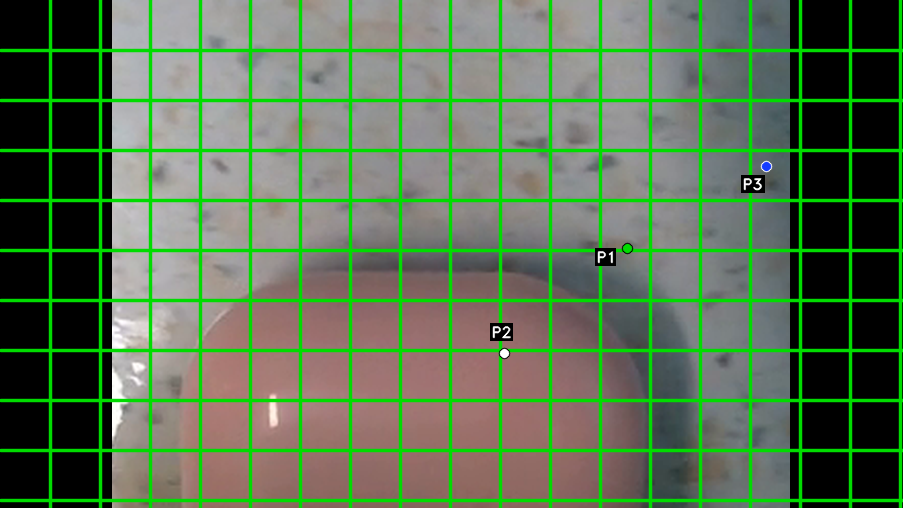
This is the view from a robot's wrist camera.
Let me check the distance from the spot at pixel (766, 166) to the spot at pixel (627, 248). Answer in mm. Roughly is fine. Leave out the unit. 16
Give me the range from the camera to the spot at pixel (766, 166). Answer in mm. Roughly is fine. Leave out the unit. 86
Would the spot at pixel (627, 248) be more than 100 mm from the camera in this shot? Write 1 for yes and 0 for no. 0
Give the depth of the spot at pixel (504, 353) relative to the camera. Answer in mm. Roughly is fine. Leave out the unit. 69
